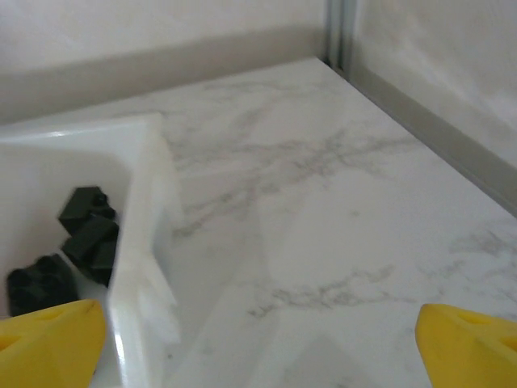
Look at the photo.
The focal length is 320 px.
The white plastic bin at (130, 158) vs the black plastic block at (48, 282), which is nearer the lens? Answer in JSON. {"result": "black plastic block"}
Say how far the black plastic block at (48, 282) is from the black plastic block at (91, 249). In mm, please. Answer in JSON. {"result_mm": 33}
